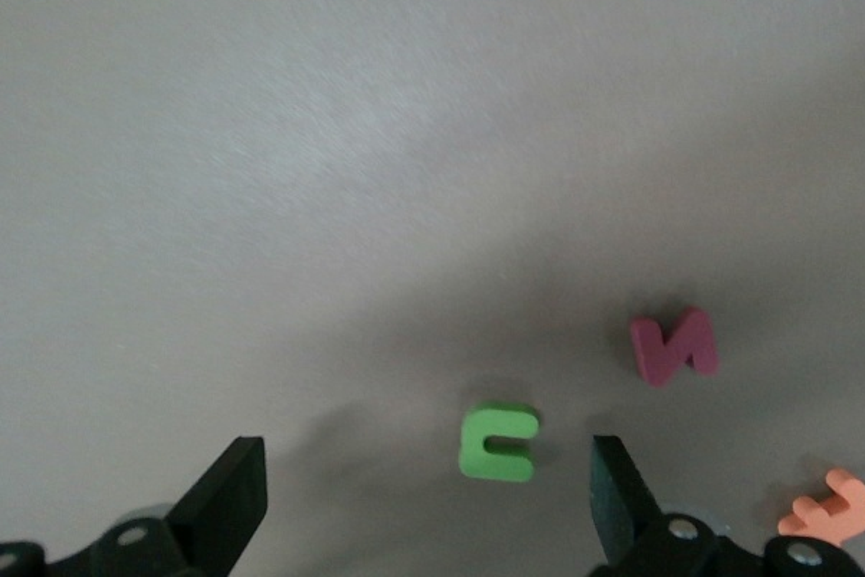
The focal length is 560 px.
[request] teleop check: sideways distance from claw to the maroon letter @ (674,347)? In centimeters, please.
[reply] That's 7.8 cm to the right.
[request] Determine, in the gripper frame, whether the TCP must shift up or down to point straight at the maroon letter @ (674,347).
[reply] The gripper should go up.
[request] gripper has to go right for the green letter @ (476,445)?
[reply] yes
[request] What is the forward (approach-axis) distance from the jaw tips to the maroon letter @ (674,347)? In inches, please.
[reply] I'd say 0.7 in.
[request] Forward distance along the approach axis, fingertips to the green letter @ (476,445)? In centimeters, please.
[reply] Around 1.6 cm to go.
